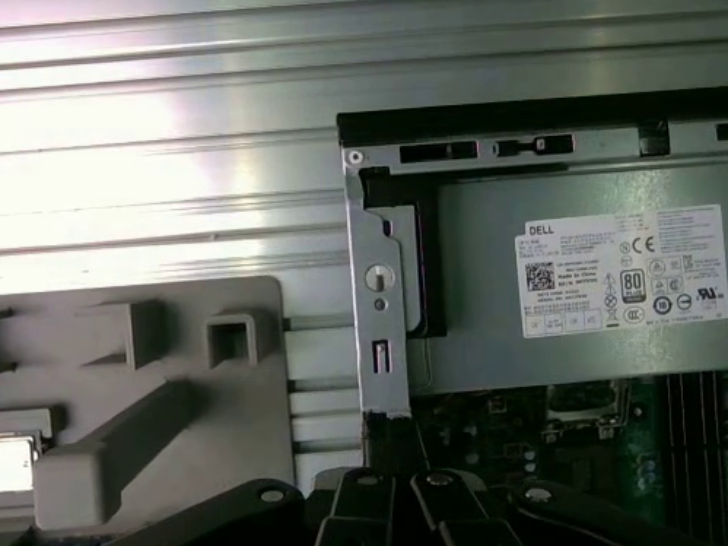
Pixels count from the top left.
Prompt: Could you tell me how far apart pixel column 99, row 152 and the grey holder tray at column 194, row 479 really are? Answer in centimetres. Use a full sentence.
Response: Pixel column 99, row 152 and the grey holder tray at column 194, row 479 sit about 21.7 cm from each other.

Prompt: Is it the case that pixel column 604, row 151 lies farther from the camera than the cpu at column 9, row 462? (yes/no)
Response: no

Prompt: How far is the cpu at column 9, row 462 located from pixel column 515, row 243? Answer in centimetres. Use a full sentence.
Response: The real-world distance between the cpu at column 9, row 462 and pixel column 515, row 243 is approximately 33.4 cm.

Prompt: the grey holder tray at column 194, row 479 or pixel column 515, row 243 nearer to camera
Use a full sentence.
Response: Of the grey holder tray at column 194, row 479 and pixel column 515, row 243, the camera is closer to pixel column 515, row 243.

Prompt: distance pixel column 340, row 41 and pixel column 531, row 191
Answer in centimetres. Use a full sentence.
Response: Going straight from pixel column 340, row 41 to pixel column 531, row 191 covers 20.7 cm.

